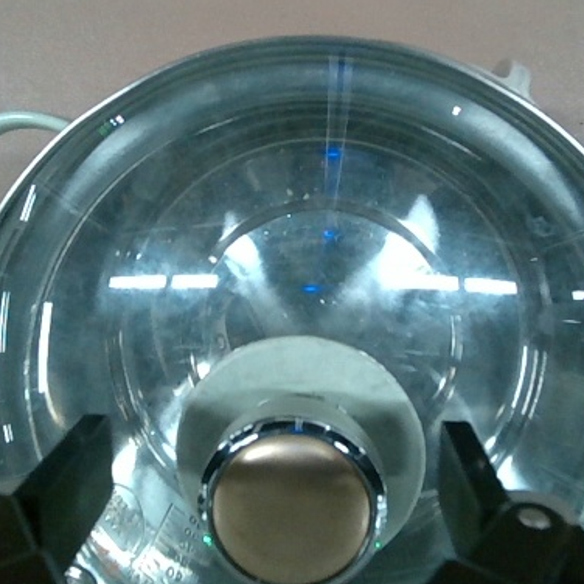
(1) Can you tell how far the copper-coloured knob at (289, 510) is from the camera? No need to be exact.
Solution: Roughly 14 centimetres.
